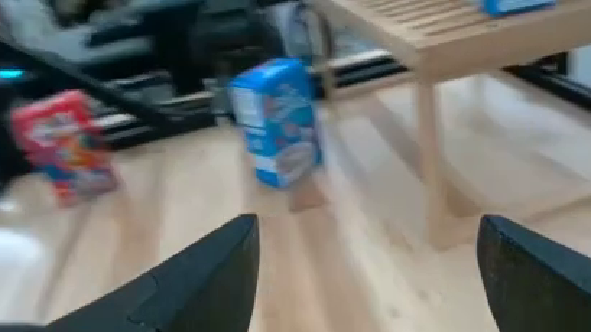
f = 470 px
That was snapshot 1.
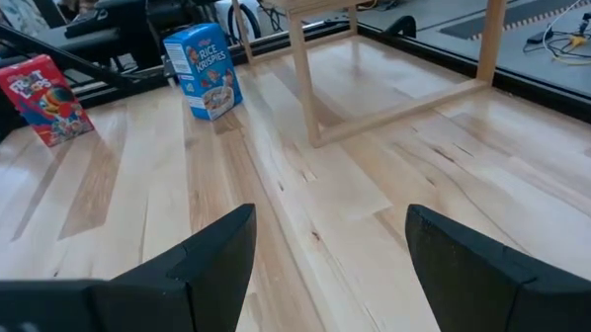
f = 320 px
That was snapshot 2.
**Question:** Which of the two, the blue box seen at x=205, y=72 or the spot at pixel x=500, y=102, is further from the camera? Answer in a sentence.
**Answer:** In this photo, of the blue box seen at x=205, y=72 and the spot at pixel x=500, y=102, the more distant one is the blue box seen at x=205, y=72.

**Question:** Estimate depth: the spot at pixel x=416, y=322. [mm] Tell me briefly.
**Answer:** The depth of the spot at pixel x=416, y=322 is 196 millimeters.

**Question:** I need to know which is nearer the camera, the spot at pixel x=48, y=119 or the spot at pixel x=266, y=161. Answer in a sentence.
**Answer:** Comparing the spot at pixel x=48, y=119 with the spot at pixel x=266, y=161, the nearer to the camera is the spot at pixel x=266, y=161.

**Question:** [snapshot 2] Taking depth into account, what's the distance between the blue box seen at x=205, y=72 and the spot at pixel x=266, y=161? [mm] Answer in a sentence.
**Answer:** A straight line from the blue box seen at x=205, y=72 to the spot at pixel x=266, y=161 would be 181 millimeters long.

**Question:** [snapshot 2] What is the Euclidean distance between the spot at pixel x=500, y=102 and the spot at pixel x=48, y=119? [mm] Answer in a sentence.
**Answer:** A string stretched from the spot at pixel x=500, y=102 to the spot at pixel x=48, y=119 would measure 655 millimeters.

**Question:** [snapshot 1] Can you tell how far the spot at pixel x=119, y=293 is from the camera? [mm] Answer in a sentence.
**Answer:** The scene depth at the spot at pixel x=119, y=293 is 70 millimeters.

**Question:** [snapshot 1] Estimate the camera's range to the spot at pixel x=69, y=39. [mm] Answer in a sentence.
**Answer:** By my estimate, the spot at pixel x=69, y=39 is 1349 millimeters from the camera.

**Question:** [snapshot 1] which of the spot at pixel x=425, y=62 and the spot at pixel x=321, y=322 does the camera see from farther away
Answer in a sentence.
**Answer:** For the spot at pixel x=425, y=62 versus the spot at pixel x=321, y=322, the deeper object is the spot at pixel x=321, y=322.

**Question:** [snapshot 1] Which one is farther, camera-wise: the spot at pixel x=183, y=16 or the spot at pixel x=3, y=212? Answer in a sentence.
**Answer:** When the spot at pixel x=183, y=16 and the spot at pixel x=3, y=212 are compared by camera distance, the farther is the spot at pixel x=183, y=16.

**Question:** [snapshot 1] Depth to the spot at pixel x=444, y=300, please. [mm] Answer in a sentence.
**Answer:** The range from the camera to the spot at pixel x=444, y=300 is 335 millimeters.

